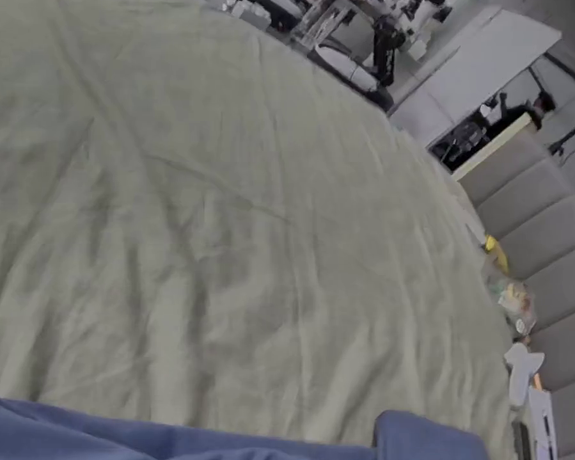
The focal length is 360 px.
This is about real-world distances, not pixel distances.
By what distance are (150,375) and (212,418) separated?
0.044 m

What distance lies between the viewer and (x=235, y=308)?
245 millimetres

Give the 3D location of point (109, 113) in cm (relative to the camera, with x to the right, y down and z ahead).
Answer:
(-15.0, -11.2, 29.5)

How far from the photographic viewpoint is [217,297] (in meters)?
0.241

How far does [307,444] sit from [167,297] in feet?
0.431

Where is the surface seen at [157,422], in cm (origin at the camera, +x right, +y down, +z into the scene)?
(-6.4, 9.7, 15.8)

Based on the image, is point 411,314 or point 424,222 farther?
point 424,222

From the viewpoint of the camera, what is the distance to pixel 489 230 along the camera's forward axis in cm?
110.6

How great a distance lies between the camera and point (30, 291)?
0.515 ft

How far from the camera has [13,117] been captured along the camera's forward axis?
224 millimetres

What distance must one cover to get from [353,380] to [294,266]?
0.109m

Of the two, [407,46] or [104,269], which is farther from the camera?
[407,46]

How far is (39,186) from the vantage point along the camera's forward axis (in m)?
0.201

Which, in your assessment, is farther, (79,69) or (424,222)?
(424,222)

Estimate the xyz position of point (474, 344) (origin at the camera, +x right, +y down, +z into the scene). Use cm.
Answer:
(31.8, 16.4, 54.4)

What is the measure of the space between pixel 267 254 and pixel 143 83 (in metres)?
0.235

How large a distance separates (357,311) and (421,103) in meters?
3.400

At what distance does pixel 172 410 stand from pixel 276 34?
3.866 m

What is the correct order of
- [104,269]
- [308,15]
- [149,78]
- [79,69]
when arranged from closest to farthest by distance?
[104,269] → [79,69] → [149,78] → [308,15]

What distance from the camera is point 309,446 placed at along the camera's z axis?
0.206m

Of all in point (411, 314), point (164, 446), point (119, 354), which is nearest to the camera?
point (164, 446)

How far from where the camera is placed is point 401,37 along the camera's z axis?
2453 mm

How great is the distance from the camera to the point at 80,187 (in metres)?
0.223
